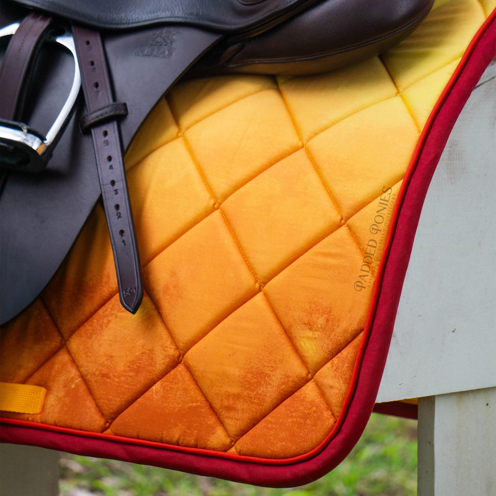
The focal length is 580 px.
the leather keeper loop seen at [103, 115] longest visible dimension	4.9 centimeters.
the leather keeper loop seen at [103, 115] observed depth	55.3 centimeters.
